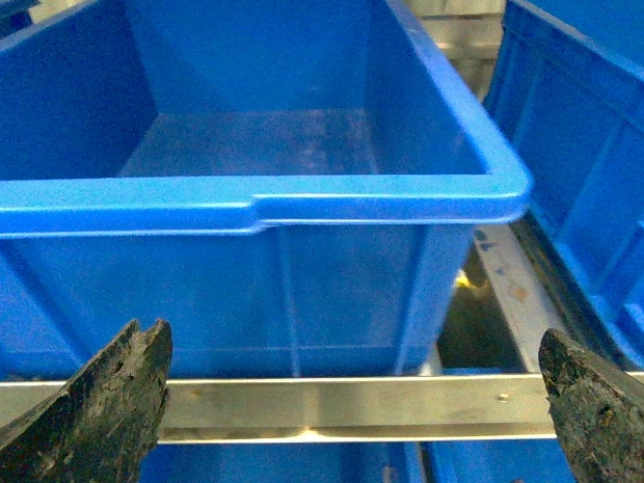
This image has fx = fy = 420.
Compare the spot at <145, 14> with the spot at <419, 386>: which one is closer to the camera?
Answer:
the spot at <419, 386>
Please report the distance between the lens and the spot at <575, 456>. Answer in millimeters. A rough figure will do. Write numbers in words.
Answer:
eighty-five millimetres
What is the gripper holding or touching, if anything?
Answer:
Nothing that can be seen
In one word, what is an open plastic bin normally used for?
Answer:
Storage
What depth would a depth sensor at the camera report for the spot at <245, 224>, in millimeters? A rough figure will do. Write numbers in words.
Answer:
one hundred sixty millimetres
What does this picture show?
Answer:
Blue plastic bins sit on a metal rack, with dark textured gripper fingers at the lower left and right edges.
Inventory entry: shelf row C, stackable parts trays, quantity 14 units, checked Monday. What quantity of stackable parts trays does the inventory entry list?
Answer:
The entry lists 14 units.
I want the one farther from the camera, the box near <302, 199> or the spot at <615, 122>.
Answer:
the spot at <615, 122>
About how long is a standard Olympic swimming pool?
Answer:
About 50 metres
